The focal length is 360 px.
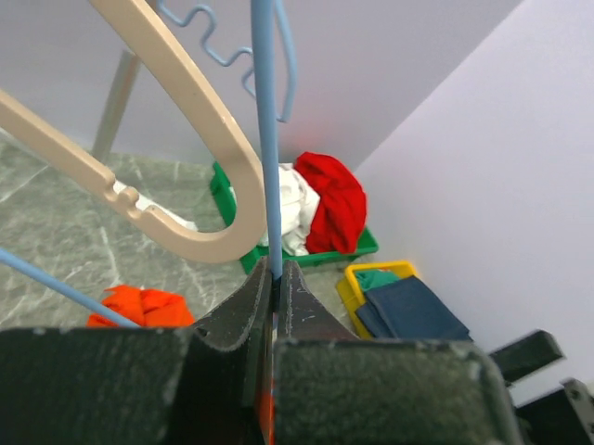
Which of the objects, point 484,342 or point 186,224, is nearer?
point 186,224

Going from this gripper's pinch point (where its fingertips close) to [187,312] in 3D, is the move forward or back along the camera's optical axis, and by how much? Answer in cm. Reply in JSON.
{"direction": "forward", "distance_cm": 35.6}

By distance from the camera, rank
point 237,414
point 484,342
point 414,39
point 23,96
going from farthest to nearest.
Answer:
point 484,342 > point 414,39 > point 23,96 > point 237,414

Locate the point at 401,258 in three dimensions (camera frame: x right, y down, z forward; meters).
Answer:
(0.272, 0.086, 0.934)

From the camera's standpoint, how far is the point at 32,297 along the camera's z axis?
447 mm

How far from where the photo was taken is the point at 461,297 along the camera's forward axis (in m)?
0.820

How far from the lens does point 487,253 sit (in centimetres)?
78.2

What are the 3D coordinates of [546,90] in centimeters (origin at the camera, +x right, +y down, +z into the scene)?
(49.4, -26.6, 70.9)

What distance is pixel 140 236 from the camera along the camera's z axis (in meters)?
0.587

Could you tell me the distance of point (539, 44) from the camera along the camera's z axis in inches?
28.24

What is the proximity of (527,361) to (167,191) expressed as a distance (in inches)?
23.99

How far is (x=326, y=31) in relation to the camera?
63.7cm

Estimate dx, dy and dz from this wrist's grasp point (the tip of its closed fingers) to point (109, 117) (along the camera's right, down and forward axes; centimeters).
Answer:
(-25.1, -16.6, 34.7)

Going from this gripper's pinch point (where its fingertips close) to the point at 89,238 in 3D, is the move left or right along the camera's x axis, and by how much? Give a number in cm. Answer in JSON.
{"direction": "left", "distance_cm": 30.0}

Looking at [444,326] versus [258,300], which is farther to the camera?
[444,326]

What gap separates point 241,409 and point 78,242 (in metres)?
0.554

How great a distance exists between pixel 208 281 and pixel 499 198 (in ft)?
2.037

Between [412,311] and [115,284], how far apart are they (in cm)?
56.8

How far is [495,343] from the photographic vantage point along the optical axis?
769mm

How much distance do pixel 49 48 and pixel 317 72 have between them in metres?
0.442

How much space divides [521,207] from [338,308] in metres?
0.429

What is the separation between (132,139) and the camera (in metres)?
0.668

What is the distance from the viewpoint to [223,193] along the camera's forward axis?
70.0 centimetres

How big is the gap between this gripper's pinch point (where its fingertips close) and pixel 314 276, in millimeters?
630

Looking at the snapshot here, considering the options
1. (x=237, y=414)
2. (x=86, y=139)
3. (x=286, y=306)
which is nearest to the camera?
(x=237, y=414)

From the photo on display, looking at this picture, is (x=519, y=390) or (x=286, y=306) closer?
(x=286, y=306)

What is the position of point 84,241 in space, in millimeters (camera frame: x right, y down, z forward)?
(-309, 24, 529)
